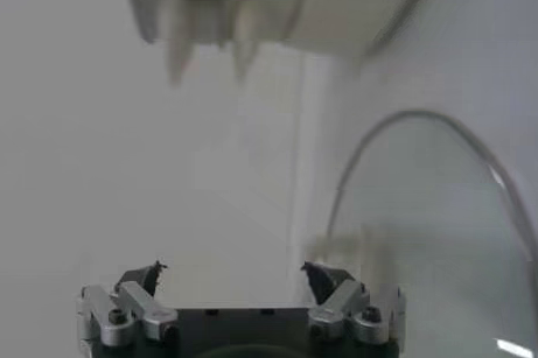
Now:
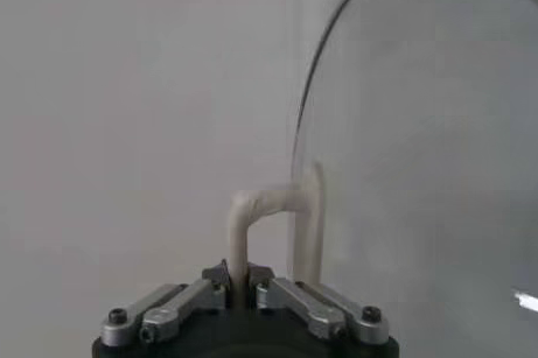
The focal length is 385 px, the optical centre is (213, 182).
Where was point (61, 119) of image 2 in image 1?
[74, 192]
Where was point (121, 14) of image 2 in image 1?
[137, 115]
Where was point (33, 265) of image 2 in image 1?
[28, 315]
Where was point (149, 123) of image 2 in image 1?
[148, 203]
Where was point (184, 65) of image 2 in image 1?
[182, 161]
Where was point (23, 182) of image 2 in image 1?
[33, 241]
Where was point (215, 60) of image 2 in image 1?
[207, 159]
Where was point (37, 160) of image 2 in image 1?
[49, 223]
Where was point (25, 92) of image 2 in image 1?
[48, 166]
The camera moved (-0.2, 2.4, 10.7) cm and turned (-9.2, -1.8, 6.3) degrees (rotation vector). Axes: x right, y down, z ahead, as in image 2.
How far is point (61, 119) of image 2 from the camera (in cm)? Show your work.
Match in image 1: (74, 192)
Lens distortion: small
Corrected for the turn = (74, 192) rotated by (9.2, 1.8, -6.3) degrees = (85, 145)
Disparity in y = 145 - 119 = 26 px
Pixels from centre = 145 - 182 = -37 px
Depth = (focal length * move down - pixels from centre * move ahead) / disparity = (385 * 2.4 - (-37) * 10.7) / 26 = (924 - (-395.9)) / 26 = 1319.9 / 26 = 50.8 cm
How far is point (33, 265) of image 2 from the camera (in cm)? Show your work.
Match in image 1: (28, 315)
Lens distortion: small
Corrected for the turn = (28, 315) rotated by (9.2, 1.8, -6.3) degrees = (62, 265)
Disparity in x = 62 - 33 = 29 px
Pixels from centre = 62 - 213 = -151 px
Depth = (focal length * move right - pixels from centre * move ahead) / disparity = (385 * (-0.2) - (-151) * 10.7) / 29 = (-77 - (-1615.7)) / 29 = 1538.7 / 29 = 53.1 cm
